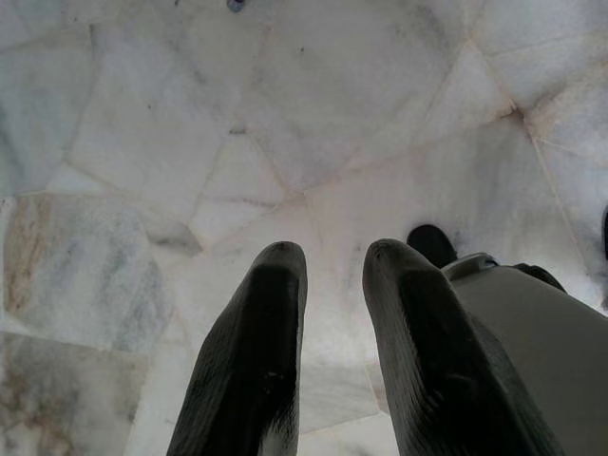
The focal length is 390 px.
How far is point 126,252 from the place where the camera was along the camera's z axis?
2.626 feet

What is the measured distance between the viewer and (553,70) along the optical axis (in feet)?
1.945

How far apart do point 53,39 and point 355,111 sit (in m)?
0.715

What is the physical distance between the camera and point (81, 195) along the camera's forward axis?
834 millimetres

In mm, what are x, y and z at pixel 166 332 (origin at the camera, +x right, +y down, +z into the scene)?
(-285, 215, 782)

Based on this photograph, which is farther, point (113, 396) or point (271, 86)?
point (113, 396)

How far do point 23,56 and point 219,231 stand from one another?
639 mm

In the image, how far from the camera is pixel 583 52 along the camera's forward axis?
583 mm

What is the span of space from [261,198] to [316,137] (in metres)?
0.149

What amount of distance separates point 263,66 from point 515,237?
52.2cm

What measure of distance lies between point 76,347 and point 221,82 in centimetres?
65.6

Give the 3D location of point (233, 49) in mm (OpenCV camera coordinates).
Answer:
(-137, -331, 715)

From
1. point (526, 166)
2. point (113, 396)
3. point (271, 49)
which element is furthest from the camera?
point (113, 396)

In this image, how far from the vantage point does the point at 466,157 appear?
62.4 centimetres

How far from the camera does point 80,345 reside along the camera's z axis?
845 mm

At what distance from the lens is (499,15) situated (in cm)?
60.6

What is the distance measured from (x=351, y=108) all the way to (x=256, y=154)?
19.0cm

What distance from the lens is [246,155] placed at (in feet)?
2.355

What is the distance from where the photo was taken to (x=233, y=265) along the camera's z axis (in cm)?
73.7

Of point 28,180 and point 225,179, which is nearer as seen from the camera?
point 225,179

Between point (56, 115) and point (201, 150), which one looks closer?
point (201, 150)

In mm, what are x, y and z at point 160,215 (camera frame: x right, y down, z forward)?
(-295, -25, 775)

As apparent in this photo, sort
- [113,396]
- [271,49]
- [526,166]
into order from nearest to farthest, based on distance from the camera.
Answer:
[526,166]
[271,49]
[113,396]
